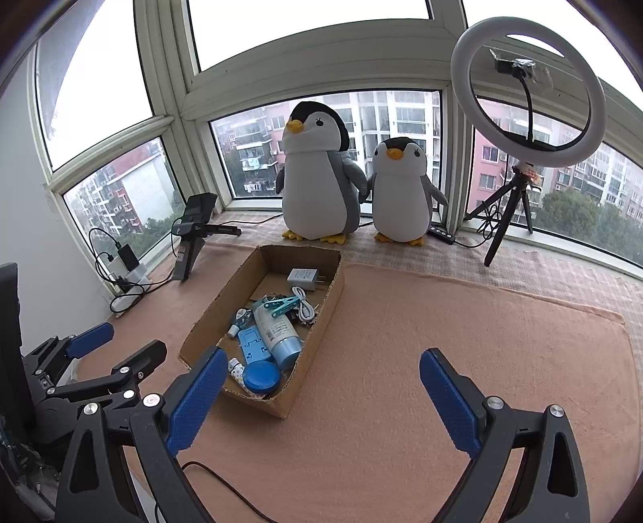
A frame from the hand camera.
What's the depth of point (x=349, y=256) in this frame, in metres?
0.494
Let me know the depth of point (x=441, y=374). Give it in metres.
0.086
I'm trying to tell which is farther from the camera, point (x=491, y=369) or point (x=184, y=206).
point (x=184, y=206)
quick check: point (x=347, y=252) or point (x=254, y=375) closer to cam?
point (x=254, y=375)
What's the distance from my viewpoint to point (x=344, y=167), in metres?
0.457
Distance, point (x=491, y=369) to point (x=349, y=256), in metres?
0.334
